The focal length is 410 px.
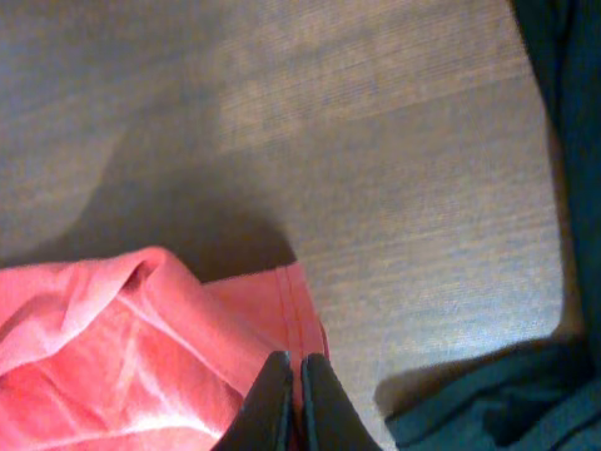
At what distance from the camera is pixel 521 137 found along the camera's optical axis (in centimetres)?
22.3

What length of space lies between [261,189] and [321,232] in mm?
45

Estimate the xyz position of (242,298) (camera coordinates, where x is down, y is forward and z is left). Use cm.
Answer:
(4.4, 24.3, 3.5)

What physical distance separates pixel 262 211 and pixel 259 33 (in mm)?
108

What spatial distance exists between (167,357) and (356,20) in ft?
0.73

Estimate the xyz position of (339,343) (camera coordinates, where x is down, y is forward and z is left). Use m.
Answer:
(0.070, 0.242, -0.023)

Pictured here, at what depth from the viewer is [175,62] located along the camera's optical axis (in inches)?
10.03

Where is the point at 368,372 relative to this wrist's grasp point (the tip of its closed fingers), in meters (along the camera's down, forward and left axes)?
(0.052, 0.145, -0.041)

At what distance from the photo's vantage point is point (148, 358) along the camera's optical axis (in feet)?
0.77

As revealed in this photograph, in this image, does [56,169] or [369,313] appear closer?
[369,313]

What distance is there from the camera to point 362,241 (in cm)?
23.8

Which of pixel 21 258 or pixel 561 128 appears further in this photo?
pixel 21 258

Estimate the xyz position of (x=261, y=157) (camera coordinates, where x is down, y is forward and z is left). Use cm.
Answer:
(-4.1, 24.7, 2.4)

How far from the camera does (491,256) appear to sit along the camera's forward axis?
0.23 m

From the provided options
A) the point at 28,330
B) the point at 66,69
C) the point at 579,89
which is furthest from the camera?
the point at 66,69

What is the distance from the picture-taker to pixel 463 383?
22.7 cm

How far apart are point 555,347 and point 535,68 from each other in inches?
6.01

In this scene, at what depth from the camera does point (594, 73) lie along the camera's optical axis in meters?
0.21

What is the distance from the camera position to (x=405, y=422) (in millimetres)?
229

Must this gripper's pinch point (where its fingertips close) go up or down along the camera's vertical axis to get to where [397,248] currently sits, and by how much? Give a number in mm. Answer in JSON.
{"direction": "up", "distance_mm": 21}

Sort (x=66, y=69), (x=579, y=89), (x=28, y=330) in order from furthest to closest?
(x=66, y=69) → (x=28, y=330) → (x=579, y=89)

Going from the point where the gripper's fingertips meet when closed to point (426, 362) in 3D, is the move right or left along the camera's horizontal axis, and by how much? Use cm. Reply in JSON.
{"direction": "right", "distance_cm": 7.4}

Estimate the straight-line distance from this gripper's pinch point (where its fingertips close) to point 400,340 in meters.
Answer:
0.16

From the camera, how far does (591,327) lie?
8.36 inches

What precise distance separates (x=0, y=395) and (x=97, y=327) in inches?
3.61

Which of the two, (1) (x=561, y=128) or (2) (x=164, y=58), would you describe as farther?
(2) (x=164, y=58)

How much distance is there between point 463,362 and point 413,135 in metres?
0.13
